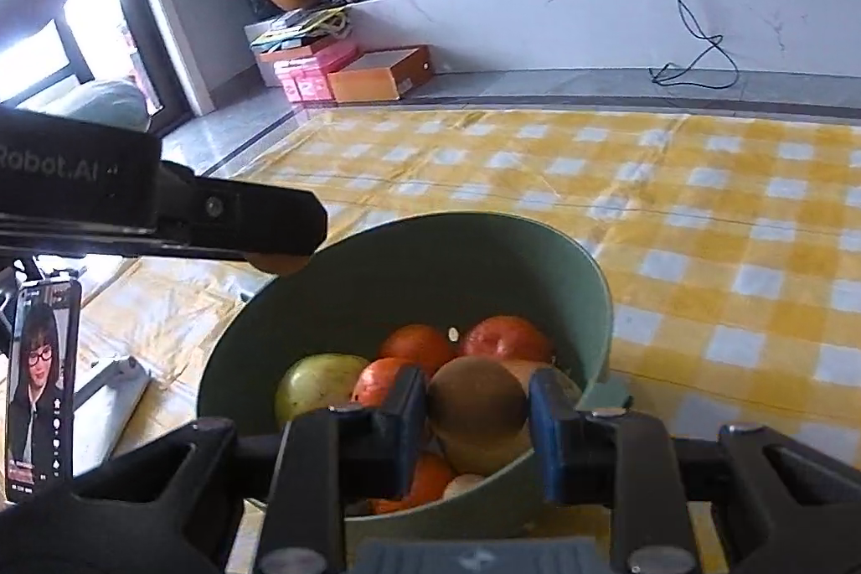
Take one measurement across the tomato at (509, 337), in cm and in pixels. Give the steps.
Actual span ≈ 4.2 cm
Endpoints: (467, 333), (550, 341)
Span in the image = √((550 − 467)² + (341 − 333)²) = 83 px
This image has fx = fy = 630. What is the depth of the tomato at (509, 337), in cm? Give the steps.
Depth = focal length × actual span ÷ span in the image = 630 × 4.2 ÷ 83 = 31.9 cm
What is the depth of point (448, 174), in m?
0.570
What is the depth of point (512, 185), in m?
0.525
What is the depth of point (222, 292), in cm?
49.0
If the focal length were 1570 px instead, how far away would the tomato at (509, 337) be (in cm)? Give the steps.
Depth = focal length × actual span ÷ span in the image = 1570 × 4.2 ÷ 83 = 79.4 cm
